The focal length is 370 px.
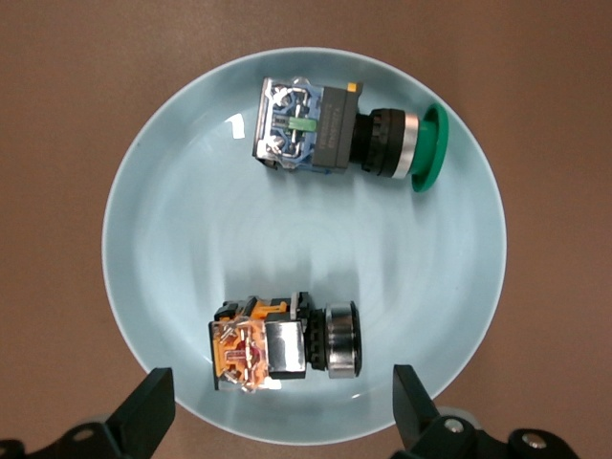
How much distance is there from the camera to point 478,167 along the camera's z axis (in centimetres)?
16.9

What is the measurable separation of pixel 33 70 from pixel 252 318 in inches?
6.07

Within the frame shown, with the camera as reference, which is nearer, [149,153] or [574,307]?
[149,153]

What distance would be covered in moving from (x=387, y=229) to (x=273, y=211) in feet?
0.191

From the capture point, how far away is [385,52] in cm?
17.7

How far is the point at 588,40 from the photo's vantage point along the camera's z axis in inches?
7.02

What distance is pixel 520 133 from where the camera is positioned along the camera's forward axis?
7.22 inches

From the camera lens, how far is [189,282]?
0.186 meters

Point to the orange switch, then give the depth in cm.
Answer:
[277, 344], 15.6 cm

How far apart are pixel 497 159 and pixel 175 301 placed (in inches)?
6.99

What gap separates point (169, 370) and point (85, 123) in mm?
122

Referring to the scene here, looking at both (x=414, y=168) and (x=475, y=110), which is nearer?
(x=414, y=168)

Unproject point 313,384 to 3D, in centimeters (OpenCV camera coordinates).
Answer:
(0.2, 8.0, 19.6)

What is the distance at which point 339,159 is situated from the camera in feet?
0.497

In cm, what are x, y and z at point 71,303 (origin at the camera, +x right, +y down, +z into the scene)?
(-12.1, 3.6, 18.7)

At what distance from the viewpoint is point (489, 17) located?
0.175 m

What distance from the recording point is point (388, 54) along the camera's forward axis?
6.96 inches

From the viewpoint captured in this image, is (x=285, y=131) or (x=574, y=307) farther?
(x=574, y=307)
